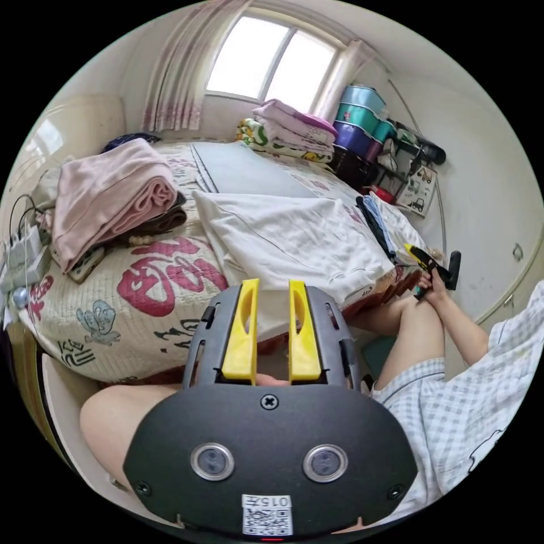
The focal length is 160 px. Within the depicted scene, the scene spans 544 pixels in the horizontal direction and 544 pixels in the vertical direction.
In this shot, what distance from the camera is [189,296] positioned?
276 mm

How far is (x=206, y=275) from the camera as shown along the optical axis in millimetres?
314

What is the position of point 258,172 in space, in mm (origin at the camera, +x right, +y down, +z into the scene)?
(-82, -585, 781)

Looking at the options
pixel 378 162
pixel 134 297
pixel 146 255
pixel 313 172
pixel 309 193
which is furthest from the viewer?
pixel 378 162

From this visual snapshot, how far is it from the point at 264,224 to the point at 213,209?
150 mm

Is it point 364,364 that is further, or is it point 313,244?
point 364,364

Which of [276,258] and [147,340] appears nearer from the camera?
[147,340]

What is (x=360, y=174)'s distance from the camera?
2.007 m

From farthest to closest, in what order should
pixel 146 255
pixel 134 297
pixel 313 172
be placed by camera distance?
pixel 313 172
pixel 146 255
pixel 134 297

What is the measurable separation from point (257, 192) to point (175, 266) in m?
0.456

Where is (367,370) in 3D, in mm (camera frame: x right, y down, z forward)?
(677, 672, 904)

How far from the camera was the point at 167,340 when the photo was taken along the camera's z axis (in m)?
0.278

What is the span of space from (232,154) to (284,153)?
0.740m

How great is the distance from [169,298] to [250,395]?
0.274 meters

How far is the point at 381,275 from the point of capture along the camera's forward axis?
0.492 meters

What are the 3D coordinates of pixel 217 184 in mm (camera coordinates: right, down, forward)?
(-231, -384, 575)

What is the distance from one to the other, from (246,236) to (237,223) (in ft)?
0.152

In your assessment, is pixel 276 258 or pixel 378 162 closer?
pixel 276 258

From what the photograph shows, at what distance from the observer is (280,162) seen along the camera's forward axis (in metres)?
1.220

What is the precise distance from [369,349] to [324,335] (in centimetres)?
113.7

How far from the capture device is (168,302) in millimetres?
250

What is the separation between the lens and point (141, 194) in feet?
0.790

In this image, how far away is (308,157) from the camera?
1541 millimetres
